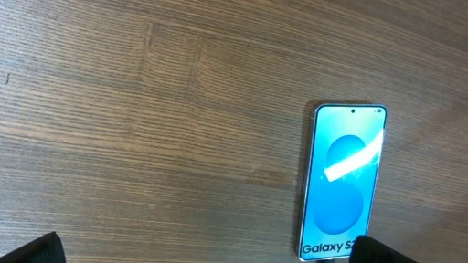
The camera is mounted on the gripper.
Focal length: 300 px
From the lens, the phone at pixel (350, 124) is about 25.1 cm away.
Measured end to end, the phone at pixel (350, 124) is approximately 14.5 cm.
